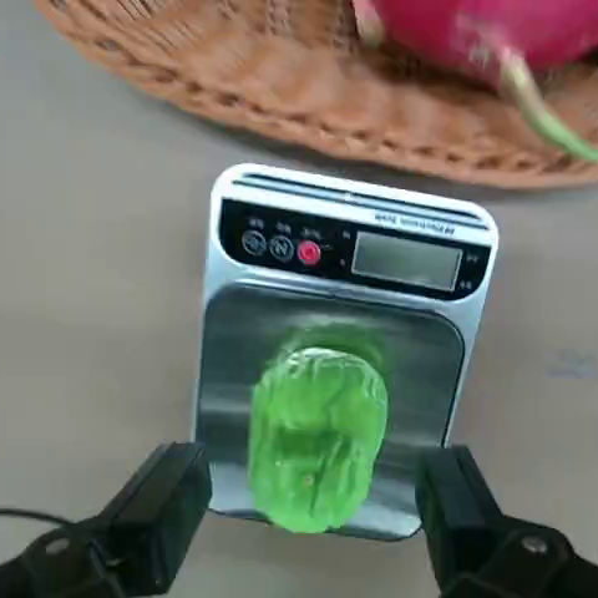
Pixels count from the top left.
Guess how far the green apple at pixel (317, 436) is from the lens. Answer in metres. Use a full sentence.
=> Looking through the camera, the green apple at pixel (317, 436) is about 0.193m away.
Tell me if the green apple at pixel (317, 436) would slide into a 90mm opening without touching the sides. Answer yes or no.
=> yes
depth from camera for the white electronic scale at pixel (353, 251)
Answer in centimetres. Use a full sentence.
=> Seen from the camera, the white electronic scale at pixel (353, 251) lies at a depth of 24.9cm.
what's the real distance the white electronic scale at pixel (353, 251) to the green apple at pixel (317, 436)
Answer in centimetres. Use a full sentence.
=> The direct distance between the white electronic scale at pixel (353, 251) and the green apple at pixel (317, 436) works out to 9.9cm.
